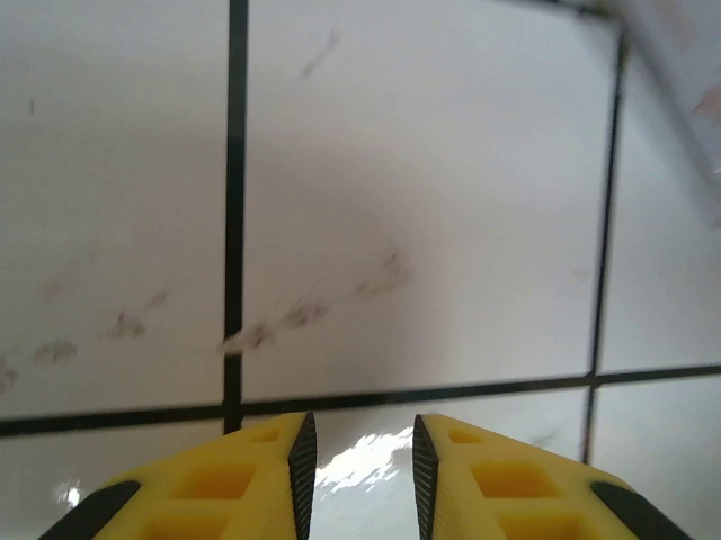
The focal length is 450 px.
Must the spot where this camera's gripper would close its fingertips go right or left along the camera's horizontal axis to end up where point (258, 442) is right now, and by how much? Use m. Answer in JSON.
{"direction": "left", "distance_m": 0.019}

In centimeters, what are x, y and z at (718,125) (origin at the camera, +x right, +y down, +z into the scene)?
(9.6, -3.9, 11.7)

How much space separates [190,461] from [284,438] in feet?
0.051

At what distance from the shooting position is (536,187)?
0.380ft

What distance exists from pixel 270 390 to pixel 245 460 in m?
0.030

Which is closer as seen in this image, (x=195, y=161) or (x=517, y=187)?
(x=195, y=161)

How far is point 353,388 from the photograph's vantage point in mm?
106

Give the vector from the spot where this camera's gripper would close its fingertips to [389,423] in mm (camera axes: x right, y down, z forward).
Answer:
(6, 3, 16)

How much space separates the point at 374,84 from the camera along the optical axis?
0.100m

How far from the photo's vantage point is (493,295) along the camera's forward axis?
0.115 meters

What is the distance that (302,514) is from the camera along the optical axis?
0.081 m

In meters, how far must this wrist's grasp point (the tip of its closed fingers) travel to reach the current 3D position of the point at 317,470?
0.020

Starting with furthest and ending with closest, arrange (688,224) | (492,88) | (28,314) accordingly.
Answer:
(688,224) → (492,88) → (28,314)

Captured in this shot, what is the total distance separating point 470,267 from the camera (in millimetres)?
112

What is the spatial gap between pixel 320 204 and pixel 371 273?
2.0 cm

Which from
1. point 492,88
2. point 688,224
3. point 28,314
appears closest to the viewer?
point 28,314

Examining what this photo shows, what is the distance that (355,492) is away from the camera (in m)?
0.108

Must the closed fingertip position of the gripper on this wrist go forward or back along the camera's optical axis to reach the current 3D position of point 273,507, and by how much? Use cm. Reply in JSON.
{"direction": "back", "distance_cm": 3.5}

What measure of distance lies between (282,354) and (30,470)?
2.10 inches

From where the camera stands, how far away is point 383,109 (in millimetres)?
101

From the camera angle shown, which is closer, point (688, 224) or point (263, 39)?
point (263, 39)

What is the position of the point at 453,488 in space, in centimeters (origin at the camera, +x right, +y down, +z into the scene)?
(1.3, 3.0, 6.2)

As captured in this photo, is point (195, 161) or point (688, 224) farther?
point (688, 224)

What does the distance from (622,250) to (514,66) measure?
0.060 m

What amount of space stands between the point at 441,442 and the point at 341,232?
0.162ft

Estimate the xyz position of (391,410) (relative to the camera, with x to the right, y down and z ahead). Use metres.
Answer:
(0.008, 0.034, 0.109)

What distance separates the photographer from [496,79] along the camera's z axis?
0.109 metres
